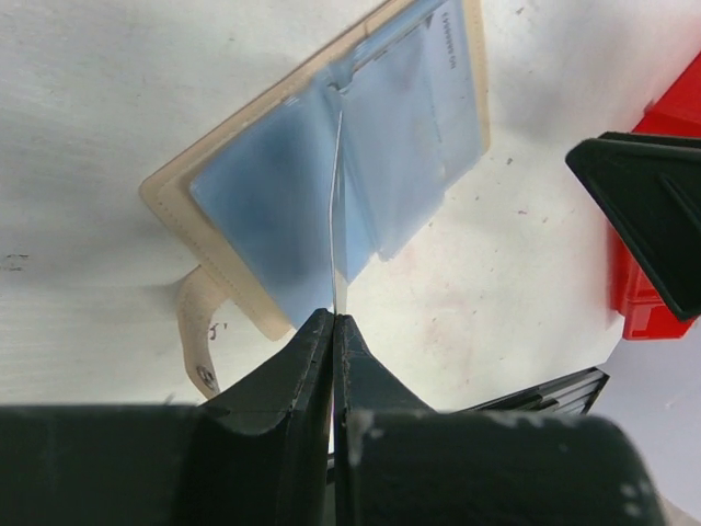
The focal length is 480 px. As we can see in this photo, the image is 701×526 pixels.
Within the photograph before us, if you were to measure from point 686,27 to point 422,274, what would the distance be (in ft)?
0.963

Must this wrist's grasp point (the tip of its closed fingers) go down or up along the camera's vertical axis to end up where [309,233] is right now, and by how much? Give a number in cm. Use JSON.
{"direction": "up", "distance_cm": 3.1}

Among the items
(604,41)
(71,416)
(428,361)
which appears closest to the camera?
(71,416)

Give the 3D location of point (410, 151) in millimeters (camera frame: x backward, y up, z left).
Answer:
(-216, 50, -27)

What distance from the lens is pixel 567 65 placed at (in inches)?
11.14

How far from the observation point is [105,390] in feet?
0.606

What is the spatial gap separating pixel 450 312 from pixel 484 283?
36 mm

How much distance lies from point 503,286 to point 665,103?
202mm

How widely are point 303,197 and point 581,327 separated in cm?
49.1

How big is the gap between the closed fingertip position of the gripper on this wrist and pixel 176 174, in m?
0.074

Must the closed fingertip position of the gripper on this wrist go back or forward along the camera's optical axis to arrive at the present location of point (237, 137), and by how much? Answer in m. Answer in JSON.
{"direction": "forward", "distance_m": 0.019}

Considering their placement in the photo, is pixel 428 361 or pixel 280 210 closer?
pixel 280 210

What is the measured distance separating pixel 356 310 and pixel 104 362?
5.12 inches

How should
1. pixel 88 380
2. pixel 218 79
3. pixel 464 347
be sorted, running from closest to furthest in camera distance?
pixel 218 79 → pixel 88 380 → pixel 464 347

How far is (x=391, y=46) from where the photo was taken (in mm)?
184

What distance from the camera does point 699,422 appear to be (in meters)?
0.711

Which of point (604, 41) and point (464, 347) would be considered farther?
point (464, 347)

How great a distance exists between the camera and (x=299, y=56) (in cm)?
17.0

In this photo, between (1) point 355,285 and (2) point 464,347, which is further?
(2) point 464,347

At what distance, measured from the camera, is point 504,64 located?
24.5 centimetres

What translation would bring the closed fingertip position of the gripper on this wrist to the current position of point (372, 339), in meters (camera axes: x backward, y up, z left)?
(-0.141, -0.028, -0.019)

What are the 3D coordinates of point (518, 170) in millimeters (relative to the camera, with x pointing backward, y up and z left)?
(-305, 59, -108)

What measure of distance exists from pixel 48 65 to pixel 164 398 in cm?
13.8

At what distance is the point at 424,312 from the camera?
1.032ft

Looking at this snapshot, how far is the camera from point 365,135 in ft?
0.648

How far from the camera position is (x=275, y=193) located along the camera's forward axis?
0.184 meters

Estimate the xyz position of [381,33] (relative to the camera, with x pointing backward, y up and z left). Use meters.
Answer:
(-0.182, 0.088, -0.012)
